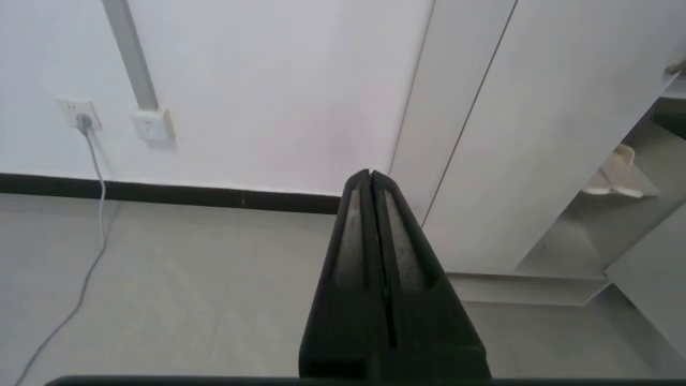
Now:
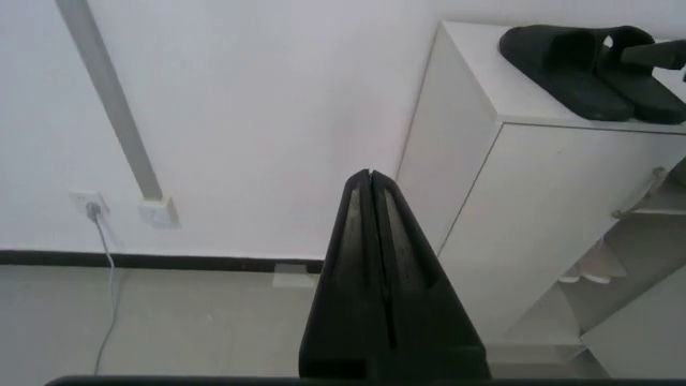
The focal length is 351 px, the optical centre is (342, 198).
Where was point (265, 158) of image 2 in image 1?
[270, 59]
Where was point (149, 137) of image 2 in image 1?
[146, 28]
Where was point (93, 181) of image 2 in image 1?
[85, 86]
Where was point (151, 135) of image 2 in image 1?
[148, 26]
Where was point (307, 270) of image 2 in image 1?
[310, 209]
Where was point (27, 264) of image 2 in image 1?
[12, 193]
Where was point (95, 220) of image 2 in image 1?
[86, 134]
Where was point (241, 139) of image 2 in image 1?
[245, 34]
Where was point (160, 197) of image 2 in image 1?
[155, 107]
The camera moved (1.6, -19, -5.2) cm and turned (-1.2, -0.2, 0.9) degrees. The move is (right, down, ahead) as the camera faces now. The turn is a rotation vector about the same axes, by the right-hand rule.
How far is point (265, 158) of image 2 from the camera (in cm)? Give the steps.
Match in image 1: (270, 59)
Lens distortion: small
Without the rotation = (270, 59) rotated by (1.2, 0.2, -0.9) degrees = (268, 52)
Parallax in y = 52 - 158 = -106 px
Pixels from centre = 52 - 198 = -146 px
Depth = (focal length * move down - pixels from centre * move ahead) / parallax = (351 * (-19) - (-146) * (-5.2)) / (-106) = (-6669 - 759.2) / (-106) = -7428.2 / (-106) = 70.1 cm
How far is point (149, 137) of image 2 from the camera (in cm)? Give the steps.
Match in image 1: (146, 28)
Lens distortion: small
Without the rotation = (146, 28) rotated by (1.2, 0.2, -0.9) degrees = (143, 22)
Parallax in y = 22 - 137 = -115 px
Pixels from centre = 22 - 198 = -176 px
Depth = (focal length * move down - pixels from centre * move ahead) / parallax = (351 * (-19) - (-176) * (-5.2)) / (-115) = (-6669 - 915.2) / (-115) = -7584.2 / (-115) = 65.9 cm
